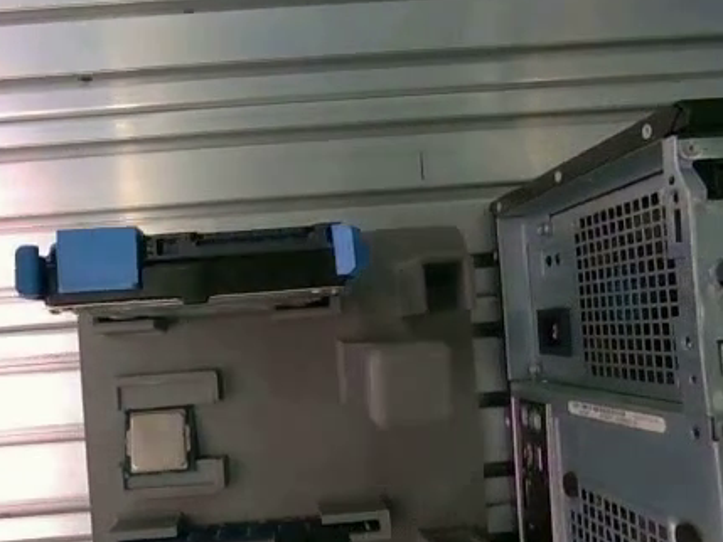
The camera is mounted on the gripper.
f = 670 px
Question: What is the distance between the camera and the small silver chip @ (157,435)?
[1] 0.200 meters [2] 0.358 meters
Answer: [2]

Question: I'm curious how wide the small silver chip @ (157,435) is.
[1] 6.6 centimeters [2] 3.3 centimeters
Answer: [2]

